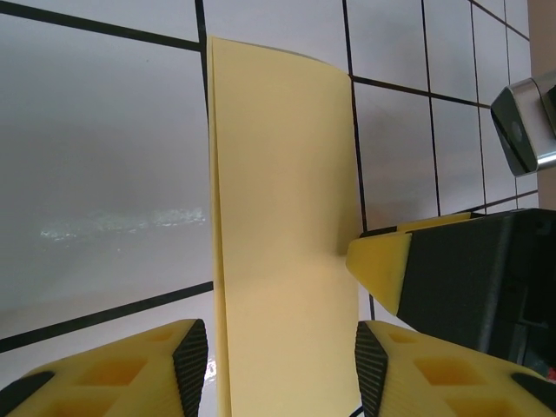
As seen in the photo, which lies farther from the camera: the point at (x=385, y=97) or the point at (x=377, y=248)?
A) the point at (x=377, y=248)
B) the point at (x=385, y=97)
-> B) the point at (x=385, y=97)
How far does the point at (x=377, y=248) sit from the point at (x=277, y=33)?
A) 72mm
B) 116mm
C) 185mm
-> B) 116mm
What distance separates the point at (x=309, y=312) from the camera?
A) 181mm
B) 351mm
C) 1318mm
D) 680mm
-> A) 181mm
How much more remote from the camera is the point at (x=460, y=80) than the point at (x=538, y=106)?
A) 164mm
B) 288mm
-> A) 164mm
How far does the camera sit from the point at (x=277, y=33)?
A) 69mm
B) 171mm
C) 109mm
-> B) 171mm
